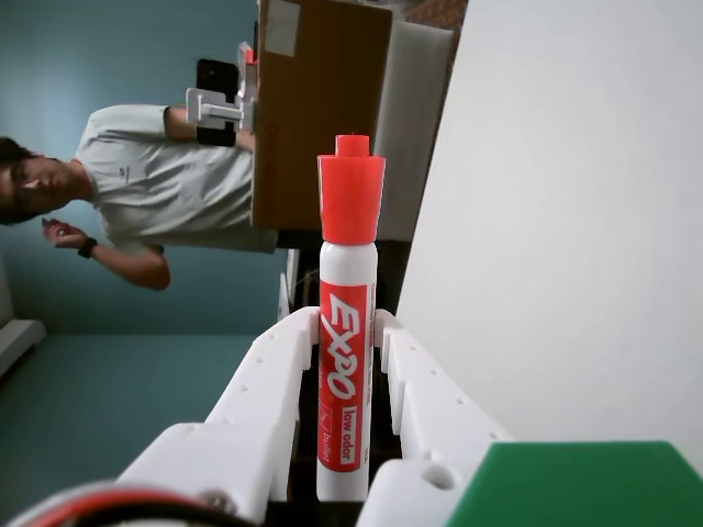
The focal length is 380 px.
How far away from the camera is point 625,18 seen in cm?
19.7

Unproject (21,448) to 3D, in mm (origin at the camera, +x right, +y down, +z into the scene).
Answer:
(-2230, 1224, 2541)

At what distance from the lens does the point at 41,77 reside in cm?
254.4

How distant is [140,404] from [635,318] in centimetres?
358.0

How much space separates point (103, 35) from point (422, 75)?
2761mm

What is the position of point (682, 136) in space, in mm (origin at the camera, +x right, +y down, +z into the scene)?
(153, -61, 172)

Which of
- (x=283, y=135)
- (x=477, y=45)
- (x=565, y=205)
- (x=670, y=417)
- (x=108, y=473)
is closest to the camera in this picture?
(x=670, y=417)

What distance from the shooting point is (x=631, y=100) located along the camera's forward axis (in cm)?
19.8

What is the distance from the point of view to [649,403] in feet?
0.621

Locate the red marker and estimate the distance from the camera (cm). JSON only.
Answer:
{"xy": [347, 329], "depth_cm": 14.0}

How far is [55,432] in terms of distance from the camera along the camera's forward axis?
270.5cm

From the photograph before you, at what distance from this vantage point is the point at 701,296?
6.52 inches

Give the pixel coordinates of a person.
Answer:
(165, 192)

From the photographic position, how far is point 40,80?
255.1cm

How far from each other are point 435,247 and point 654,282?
0.251 meters

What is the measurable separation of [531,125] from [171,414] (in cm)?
346.2

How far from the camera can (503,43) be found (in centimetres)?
30.2

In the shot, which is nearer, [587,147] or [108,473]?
[587,147]
